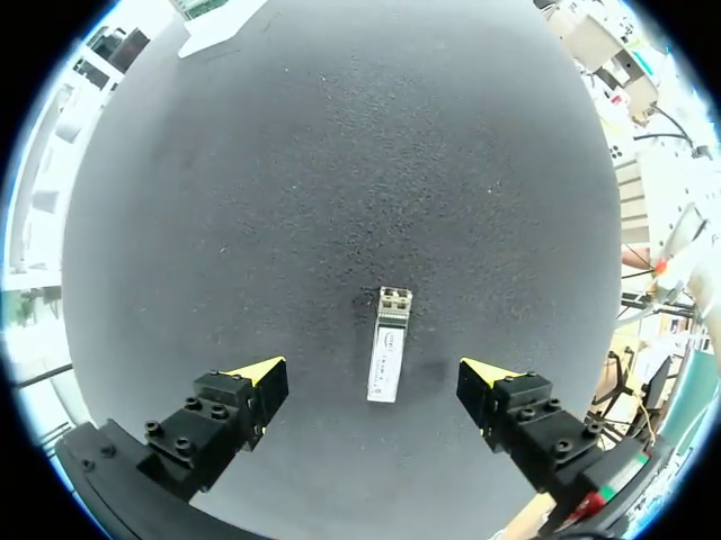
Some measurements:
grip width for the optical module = 1.3 centimeters.
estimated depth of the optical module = 9.7 centimeters.
